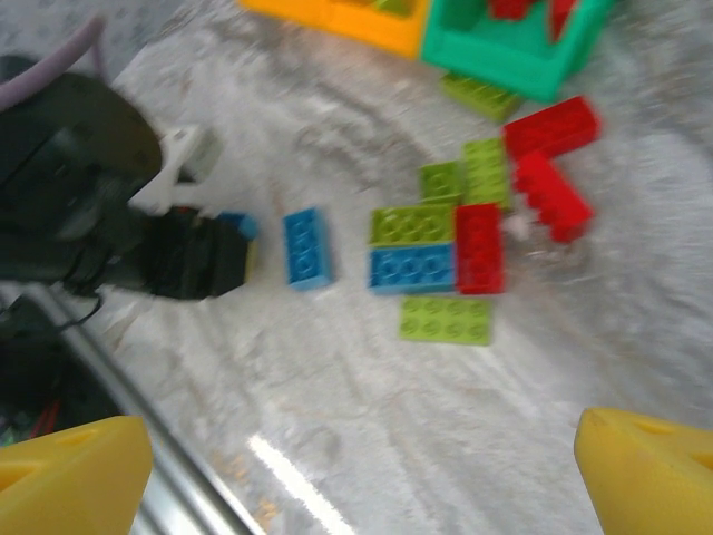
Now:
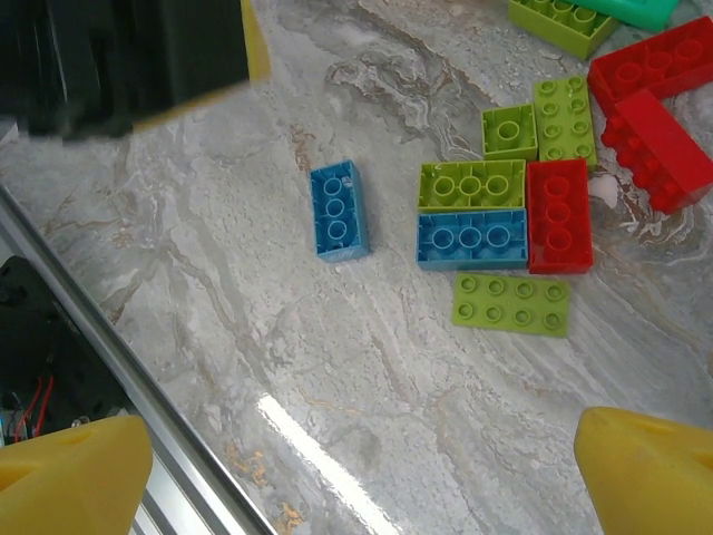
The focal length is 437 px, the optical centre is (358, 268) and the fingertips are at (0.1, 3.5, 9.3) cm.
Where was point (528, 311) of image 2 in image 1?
[458, 325]
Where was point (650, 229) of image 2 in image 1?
[550, 256]
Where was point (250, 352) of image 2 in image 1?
[232, 370]
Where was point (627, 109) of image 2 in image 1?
[527, 164]
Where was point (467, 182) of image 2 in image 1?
[409, 222]
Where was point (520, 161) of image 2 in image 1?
[450, 205]
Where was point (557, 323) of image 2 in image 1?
[480, 334]
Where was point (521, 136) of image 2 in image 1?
[450, 185]
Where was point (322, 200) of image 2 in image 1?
[293, 239]
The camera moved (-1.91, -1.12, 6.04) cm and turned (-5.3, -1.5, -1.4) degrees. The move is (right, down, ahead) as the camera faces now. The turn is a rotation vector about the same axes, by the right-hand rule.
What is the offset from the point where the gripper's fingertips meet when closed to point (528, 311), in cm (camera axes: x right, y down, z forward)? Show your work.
Match in image 1: (458, 325)
Lens distortion: small
Without the rotation = (458, 325) rotated by (5.3, 1.5, 1.4) degrees = (468, 287)
Disparity in x = 468 - 528 = -60 px
Pixels from centre = 468 - 358 = 110 px
Depth = (focal length * move right - pixels from centre * move ahead) / disparity = (437 * (-1.91) - 110 * 6.04) / (-60) = (-834.67 - 664.4) / (-60) = -1499.07 / (-60) = 25.0 cm
Right of the camera = (x - centre x) * depth / focal length = (528 - 358) * 25.0 / 437 = 9.7 cm
Down from the camera = (y - centre y) * depth / focal length = (311 - 268) * 25.0 / 437 = 2.5 cm
Offset = (right, down, depth) - fingertips = (9.7, 2.5, 25.0) - (0.1, 3.5, 9.3) = (9.6, -1.0, 15.7) cm
Would closing now pinch that exact spot? no
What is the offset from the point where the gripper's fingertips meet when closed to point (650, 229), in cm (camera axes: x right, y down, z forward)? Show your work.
Match in image 1: (550, 256)
Lens distortion: small
Without the rotation = (550, 256) rotated by (5.3, 1.5, 1.4) degrees = (566, 220)
Disparity in x = 566 - 650 = -84 px
Pixels from centre = 566 - 358 = 208 px
Depth = (focal length * move right - pixels from centre * move ahead) / disparity = (437 * (-1.91) - 208 * 6.04) / (-84) = (-834.67 - 1256.32) / (-84) = -2090.99 / (-84) = 24.9 cm
Right of the camera ~ 16.8 cm
Down from the camera ~ -2.3 cm
Offset = (right, down, depth) - fingertips = (16.8, -2.3, 24.9) - (0.1, 3.5, 9.3) = (16.7, -5.8, 15.6) cm
Would closing now pinch that exact spot? no
